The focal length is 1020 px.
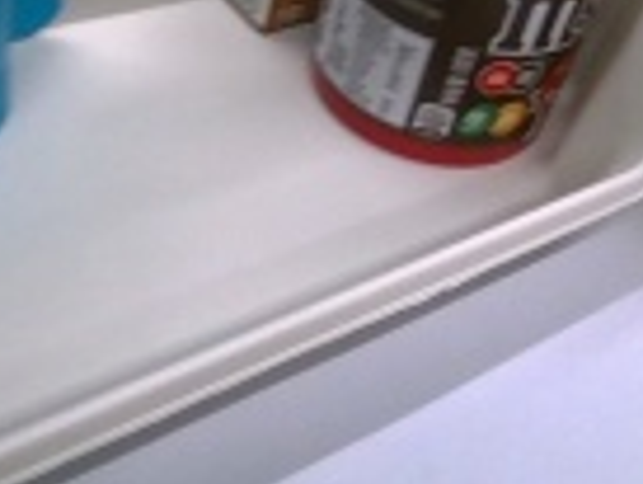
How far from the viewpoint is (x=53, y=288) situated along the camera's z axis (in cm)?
20.4

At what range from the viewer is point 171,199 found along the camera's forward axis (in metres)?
0.23

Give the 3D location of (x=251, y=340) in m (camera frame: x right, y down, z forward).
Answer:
(-0.012, 0.016, 0.172)

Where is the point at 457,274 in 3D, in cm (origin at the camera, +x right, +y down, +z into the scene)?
(2.6, 0.6, 19.4)

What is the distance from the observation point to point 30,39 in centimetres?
25.3

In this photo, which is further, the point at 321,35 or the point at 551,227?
the point at 321,35

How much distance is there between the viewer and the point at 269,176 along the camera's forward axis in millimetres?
238

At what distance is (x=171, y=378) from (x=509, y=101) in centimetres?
11.3

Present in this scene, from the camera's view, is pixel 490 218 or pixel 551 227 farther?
pixel 490 218

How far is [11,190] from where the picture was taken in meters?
0.22

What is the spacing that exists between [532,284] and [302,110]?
0.235 ft

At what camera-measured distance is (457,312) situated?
22.2cm

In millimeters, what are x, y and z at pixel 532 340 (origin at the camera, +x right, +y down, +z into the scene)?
(45, 21, 221)

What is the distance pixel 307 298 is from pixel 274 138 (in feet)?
0.16

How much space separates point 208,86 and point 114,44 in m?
0.03

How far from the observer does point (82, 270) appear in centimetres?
20.9

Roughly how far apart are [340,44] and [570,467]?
0.11 metres

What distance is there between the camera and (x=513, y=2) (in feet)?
0.71

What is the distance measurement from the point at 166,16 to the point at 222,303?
0.318 ft

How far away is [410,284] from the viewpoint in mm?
188
